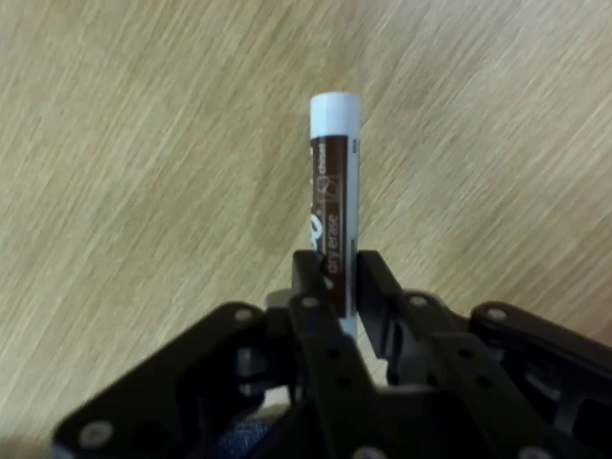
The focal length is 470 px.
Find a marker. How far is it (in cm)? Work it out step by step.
Position in the image: (331, 192)
Edge pixels: (312, 214), (357, 214)
Size in pixels = 357 - 312 = 45 px
True size ≈ 1.6 cm
Depth = focal length × true size / size in pixels = 470 × 1.6 / 45 = 16.7 cm
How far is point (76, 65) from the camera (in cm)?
17.7
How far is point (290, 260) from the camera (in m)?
0.198
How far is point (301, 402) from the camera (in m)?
0.092
